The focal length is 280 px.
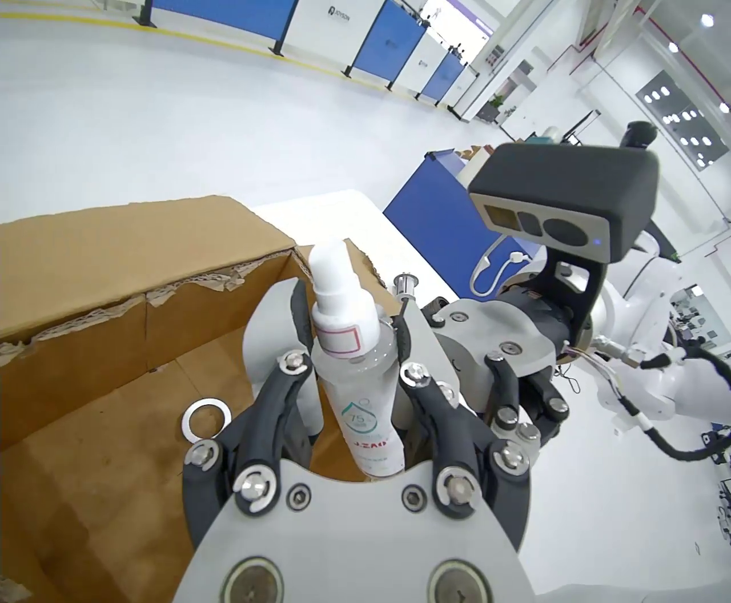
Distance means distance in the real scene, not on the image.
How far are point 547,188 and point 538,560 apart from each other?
203.3 cm

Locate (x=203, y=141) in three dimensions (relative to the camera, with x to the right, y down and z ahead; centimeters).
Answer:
(-90.3, -98.8, 156.4)

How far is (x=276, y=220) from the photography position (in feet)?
1.816

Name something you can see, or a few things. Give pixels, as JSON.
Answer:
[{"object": "clear spray bottle", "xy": [354, 378]}, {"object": "white ring", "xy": [207, 420]}]

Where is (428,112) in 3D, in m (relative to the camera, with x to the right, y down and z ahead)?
(1.414, -3.811, 5.170)

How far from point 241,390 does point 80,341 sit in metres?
0.184

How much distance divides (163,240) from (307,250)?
5.59 inches

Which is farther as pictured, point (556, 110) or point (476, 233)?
point (556, 110)

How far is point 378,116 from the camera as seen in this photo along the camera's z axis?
372.2 centimetres

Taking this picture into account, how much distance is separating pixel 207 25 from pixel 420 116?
3675 mm

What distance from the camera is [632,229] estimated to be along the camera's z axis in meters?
0.094

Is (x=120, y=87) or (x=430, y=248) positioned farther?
(x=120, y=87)

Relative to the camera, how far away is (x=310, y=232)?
59.3 cm

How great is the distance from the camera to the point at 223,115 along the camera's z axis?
1824 mm

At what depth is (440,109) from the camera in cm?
565.4

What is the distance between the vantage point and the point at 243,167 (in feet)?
5.403

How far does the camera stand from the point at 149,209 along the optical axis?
245 millimetres
